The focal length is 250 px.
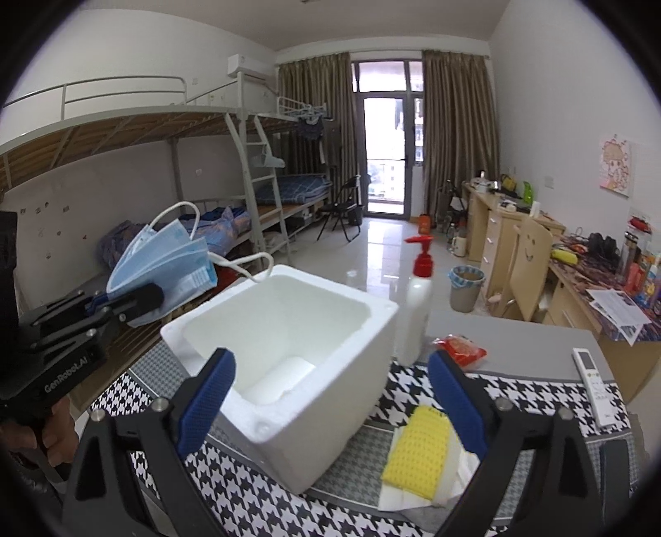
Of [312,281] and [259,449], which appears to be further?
[312,281]

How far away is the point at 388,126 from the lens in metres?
3.241

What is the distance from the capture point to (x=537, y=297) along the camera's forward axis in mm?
789

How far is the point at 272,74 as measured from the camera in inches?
118.27

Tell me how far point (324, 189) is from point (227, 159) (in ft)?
4.676

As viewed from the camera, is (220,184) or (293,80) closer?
(220,184)

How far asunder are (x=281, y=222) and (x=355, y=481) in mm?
2180

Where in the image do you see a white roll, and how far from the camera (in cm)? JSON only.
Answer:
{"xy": [281, 378], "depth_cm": 33.6}

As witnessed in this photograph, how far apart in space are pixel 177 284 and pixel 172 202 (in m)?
2.660

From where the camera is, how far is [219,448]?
24.7cm

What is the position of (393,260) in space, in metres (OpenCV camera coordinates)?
(0.632, -0.215, 2.518)

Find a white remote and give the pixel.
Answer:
(595, 384)

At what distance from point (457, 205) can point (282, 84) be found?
10.923 ft

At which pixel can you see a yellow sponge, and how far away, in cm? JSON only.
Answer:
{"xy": [417, 450], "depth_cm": 21.4}

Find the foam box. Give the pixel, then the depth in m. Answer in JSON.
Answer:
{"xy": [289, 331], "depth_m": 0.355}

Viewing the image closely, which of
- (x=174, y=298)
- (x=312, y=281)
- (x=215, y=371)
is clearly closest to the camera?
(x=215, y=371)

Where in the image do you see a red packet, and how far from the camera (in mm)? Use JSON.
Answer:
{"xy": [461, 350], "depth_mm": 356}

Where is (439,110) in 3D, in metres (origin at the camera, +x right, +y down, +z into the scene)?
(1.501, -2.376, 2.687)

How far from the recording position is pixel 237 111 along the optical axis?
154.5 centimetres

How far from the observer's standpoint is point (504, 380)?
311 mm

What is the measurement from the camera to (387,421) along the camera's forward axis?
11.28 inches

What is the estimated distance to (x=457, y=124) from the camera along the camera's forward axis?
2.690 m
